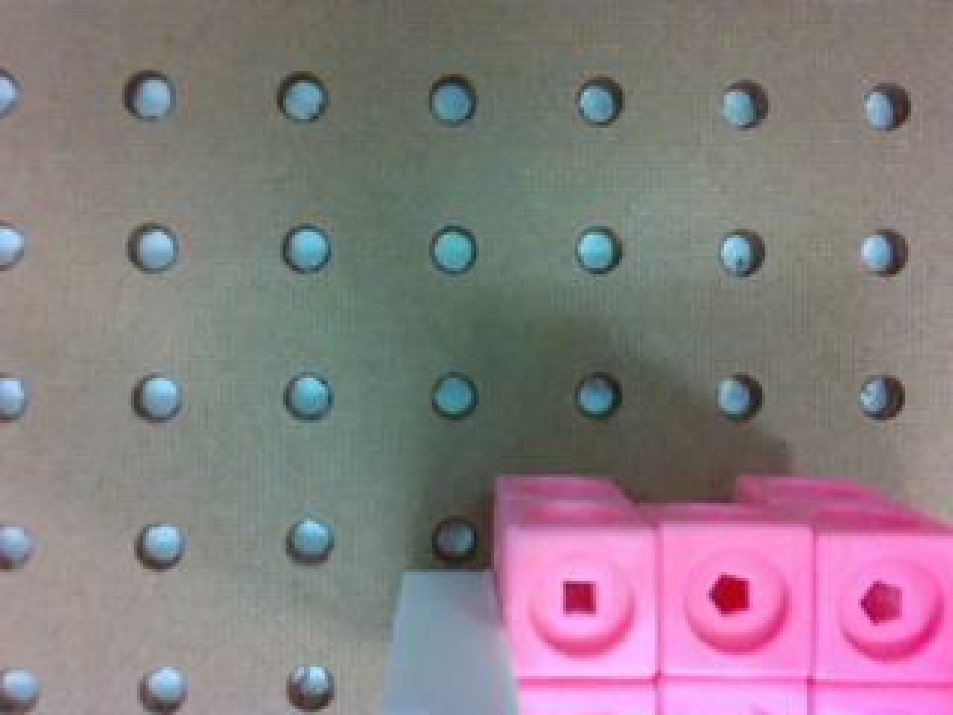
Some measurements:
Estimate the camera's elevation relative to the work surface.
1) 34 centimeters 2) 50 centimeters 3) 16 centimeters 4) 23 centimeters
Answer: 3
